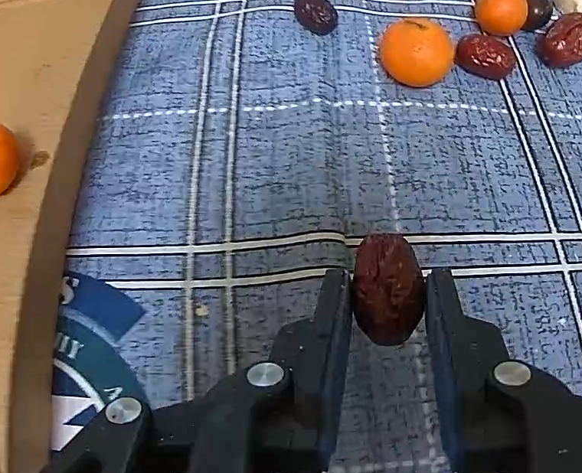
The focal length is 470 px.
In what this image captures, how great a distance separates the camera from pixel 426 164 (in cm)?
19.6

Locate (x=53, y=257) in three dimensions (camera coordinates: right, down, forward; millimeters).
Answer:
(-93, 11, 167)

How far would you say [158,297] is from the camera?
17.6cm

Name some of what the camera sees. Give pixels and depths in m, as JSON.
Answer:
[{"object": "cardboard tray", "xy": [85, 73], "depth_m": 0.182}, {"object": "dried date", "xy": [389, 288], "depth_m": 0.115}, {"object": "counter", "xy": [544, 181], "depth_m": 0.190}]

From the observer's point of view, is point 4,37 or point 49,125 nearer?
point 49,125

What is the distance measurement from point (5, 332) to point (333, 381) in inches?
5.95

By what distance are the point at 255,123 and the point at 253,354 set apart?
0.104m

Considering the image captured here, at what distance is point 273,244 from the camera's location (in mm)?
183

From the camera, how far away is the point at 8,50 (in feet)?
0.783

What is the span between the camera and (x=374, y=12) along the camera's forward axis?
0.786 feet

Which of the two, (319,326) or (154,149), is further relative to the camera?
(154,149)

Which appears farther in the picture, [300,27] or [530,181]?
[300,27]

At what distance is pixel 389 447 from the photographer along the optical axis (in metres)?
0.149

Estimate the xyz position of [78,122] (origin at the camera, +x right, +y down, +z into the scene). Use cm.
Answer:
(-9.3, -4.4, 18.3)

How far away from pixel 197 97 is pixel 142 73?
0.037m

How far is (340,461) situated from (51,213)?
13.5 cm

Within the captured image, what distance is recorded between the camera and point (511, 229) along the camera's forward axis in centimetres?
18.1

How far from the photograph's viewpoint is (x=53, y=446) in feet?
0.494
